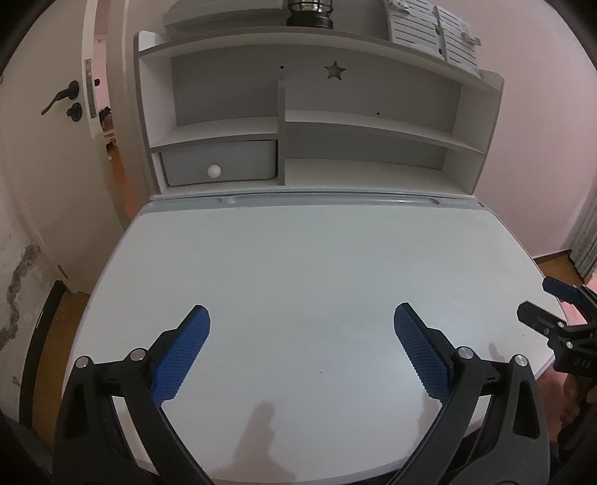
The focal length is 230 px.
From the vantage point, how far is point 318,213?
365 millimetres

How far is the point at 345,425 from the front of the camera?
0.15 m

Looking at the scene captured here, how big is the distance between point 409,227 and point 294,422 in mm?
327

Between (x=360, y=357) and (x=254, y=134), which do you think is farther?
(x=254, y=134)

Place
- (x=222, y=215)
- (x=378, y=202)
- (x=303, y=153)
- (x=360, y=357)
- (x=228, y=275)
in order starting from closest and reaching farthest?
1. (x=360, y=357)
2. (x=228, y=275)
3. (x=222, y=215)
4. (x=378, y=202)
5. (x=303, y=153)

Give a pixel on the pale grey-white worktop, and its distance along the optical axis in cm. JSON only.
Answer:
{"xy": [299, 261], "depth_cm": 28.6}

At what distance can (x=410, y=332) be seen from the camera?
0.09m

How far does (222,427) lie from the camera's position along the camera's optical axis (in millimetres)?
138

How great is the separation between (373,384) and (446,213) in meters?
0.36

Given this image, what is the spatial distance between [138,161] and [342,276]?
58.3cm

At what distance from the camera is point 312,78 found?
40.9 cm

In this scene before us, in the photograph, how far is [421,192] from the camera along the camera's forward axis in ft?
1.46

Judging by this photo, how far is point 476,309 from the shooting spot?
0.750 feet

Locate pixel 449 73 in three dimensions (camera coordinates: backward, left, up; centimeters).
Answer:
(-35.0, -36.5, 41.4)

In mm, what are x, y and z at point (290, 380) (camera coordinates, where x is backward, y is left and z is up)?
(-178, 9, -123)

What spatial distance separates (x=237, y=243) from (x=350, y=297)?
6.47 inches

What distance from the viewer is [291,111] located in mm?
432

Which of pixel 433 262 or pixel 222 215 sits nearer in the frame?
pixel 433 262
